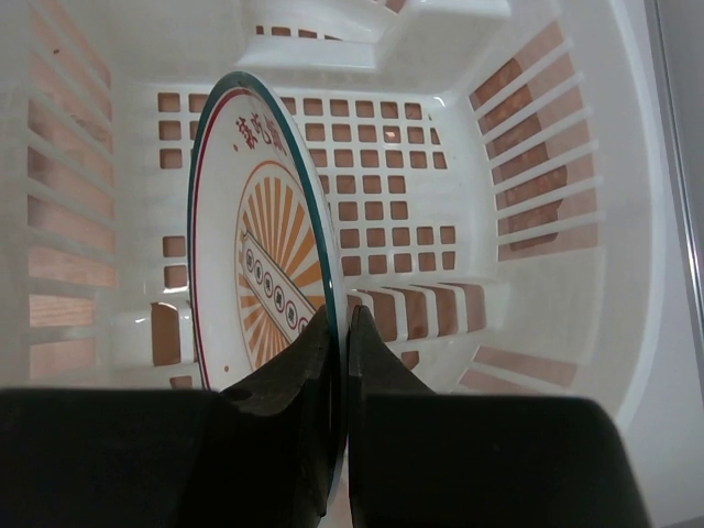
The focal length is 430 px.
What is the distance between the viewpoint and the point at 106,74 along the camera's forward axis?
281 millimetres

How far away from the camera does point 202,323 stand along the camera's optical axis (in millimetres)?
253

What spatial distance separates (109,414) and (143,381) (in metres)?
0.281

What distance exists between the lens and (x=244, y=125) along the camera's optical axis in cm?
18.9

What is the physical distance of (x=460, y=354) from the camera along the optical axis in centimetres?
34.4

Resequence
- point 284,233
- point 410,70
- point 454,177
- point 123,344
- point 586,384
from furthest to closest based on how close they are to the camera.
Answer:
point 454,177, point 410,70, point 123,344, point 586,384, point 284,233

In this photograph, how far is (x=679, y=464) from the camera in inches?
16.48

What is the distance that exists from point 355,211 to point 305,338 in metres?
0.247

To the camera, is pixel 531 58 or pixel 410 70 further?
pixel 410 70

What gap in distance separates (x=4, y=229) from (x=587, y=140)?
30.6cm

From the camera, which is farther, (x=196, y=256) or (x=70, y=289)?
(x=196, y=256)

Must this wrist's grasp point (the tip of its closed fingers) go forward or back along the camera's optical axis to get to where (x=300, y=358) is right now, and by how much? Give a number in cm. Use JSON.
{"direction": "back", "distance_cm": 5.4}

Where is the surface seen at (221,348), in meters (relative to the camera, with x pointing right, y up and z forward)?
(-0.080, -0.050, 0.247)

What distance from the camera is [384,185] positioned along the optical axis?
0.356 metres

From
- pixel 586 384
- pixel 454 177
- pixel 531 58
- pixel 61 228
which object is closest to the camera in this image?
pixel 61 228

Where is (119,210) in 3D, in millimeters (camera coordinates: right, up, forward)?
(-164, 34, 291)

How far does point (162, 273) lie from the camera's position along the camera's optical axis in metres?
0.307

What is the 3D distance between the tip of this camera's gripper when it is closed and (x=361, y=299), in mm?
153

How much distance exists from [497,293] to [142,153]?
282mm

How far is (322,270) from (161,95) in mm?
274

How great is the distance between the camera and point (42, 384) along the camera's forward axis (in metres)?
0.187

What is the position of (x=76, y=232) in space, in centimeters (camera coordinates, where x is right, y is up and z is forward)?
(-15.3, 1.5, 23.0)

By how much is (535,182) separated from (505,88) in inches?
2.93

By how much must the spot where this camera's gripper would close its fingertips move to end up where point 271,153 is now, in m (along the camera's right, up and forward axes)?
(-0.032, 0.063, 0.029)

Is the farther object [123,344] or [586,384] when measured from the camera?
[123,344]

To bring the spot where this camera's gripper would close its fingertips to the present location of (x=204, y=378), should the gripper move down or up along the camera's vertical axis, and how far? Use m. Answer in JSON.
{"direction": "down", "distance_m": 0.052}

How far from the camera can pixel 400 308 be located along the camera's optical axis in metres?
0.307
